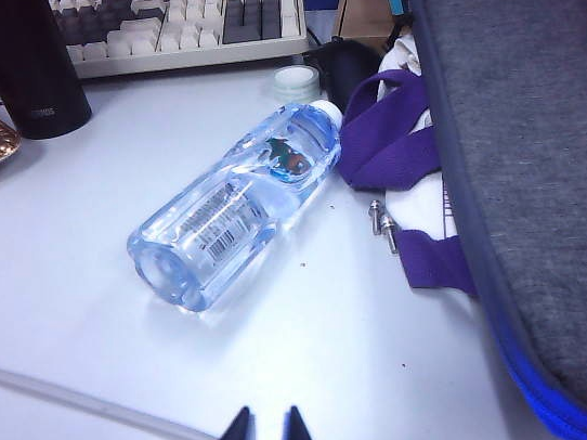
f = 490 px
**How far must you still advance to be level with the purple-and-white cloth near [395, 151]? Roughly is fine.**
Around 221 mm to go.

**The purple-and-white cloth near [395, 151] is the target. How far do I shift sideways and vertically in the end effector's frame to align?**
Move the gripper 55 mm to the right and 45 mm down.

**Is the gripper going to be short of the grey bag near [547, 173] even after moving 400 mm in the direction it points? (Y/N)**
N

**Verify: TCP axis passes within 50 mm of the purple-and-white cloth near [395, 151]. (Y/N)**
N

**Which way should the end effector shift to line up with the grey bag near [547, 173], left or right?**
I'd say right.

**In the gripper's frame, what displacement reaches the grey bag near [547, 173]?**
Using the gripper's own axes, the move from the fingertips to the grey bag near [547, 173] is 115 mm to the right, 24 mm down and 149 mm forward.

